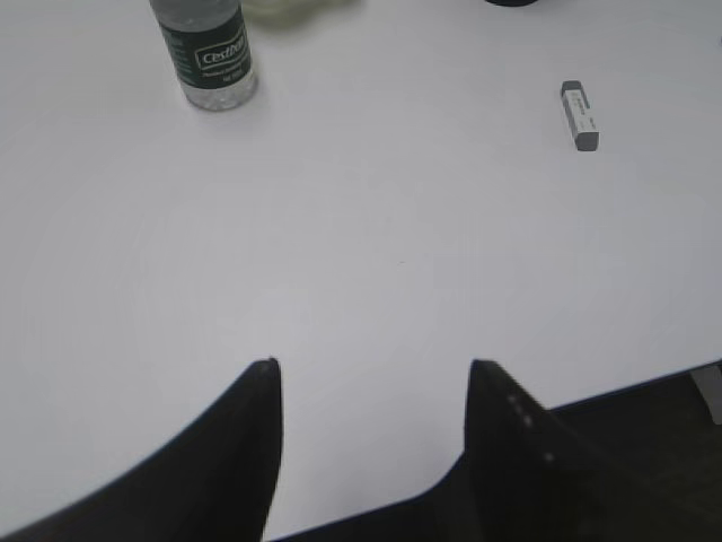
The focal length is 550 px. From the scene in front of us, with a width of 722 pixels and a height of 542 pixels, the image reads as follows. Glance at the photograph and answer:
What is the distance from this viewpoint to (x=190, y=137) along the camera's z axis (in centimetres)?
42.6

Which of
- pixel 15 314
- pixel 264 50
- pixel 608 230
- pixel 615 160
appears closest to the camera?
pixel 15 314

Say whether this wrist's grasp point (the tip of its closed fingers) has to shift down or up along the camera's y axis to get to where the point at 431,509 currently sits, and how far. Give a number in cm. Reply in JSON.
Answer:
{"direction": "down", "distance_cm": 10.8}

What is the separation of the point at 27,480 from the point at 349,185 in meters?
0.265

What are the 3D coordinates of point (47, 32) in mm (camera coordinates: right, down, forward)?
(-269, -188, 479)

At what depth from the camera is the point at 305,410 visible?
12.85 inches

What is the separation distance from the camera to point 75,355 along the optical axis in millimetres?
339

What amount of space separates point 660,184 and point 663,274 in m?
0.078

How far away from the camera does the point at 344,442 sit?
1.045ft

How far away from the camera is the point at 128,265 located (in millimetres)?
370

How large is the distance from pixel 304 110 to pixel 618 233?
0.830ft

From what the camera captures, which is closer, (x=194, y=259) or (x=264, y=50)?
(x=194, y=259)

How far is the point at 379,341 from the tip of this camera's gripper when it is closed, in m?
0.230

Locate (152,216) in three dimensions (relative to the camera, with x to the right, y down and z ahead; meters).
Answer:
(-0.146, -0.025, 0.390)

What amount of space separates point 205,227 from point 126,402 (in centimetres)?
12.4

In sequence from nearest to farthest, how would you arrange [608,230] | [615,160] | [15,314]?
[15,314] < [608,230] < [615,160]

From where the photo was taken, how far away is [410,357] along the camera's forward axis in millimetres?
344

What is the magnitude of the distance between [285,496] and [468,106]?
31.7cm

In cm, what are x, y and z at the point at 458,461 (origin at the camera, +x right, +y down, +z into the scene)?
(5.5, 11.9, 31.5)

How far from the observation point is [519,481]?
0.278 feet

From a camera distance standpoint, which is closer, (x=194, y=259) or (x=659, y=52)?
(x=194, y=259)

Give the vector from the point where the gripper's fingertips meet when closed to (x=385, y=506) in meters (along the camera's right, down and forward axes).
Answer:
(0.010, 0.106, 0.182)

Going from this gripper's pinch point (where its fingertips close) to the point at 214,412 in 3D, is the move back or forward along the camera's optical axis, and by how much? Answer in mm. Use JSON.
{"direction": "back", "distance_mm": 27}

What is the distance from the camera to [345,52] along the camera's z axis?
47.7 centimetres

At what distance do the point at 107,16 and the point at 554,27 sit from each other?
0.395 m

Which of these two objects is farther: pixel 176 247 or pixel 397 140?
pixel 397 140

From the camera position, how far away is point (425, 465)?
0.313 m
